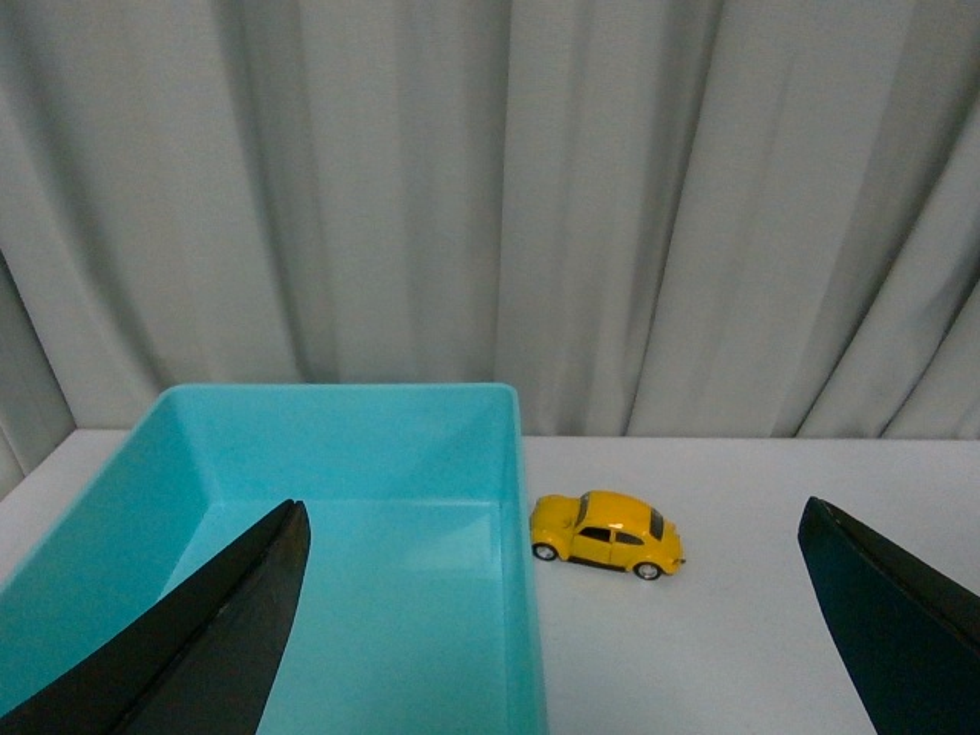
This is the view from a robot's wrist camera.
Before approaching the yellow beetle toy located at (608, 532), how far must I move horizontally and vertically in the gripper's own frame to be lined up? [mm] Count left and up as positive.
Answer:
-70, -220
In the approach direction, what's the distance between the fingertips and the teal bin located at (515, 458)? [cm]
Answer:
21.6
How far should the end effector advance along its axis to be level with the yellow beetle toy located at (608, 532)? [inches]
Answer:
8.6
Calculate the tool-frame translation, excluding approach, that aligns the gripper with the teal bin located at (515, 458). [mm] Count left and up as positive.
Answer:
-7, -157
